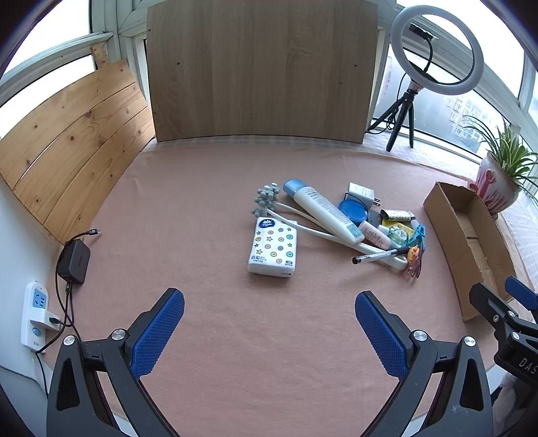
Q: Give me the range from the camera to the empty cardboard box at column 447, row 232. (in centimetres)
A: It's roughly 26.3 cm from the lens.
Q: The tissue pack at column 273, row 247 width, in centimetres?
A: About 5.4 cm across.
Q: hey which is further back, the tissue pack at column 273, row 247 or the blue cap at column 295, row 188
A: The blue cap is the farther one.
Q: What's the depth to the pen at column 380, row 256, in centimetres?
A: The depth is 24.3 cm.
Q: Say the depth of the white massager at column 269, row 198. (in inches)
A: 11.1 in.
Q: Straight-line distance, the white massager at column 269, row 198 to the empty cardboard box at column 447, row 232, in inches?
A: Best guess: 12.4 in.
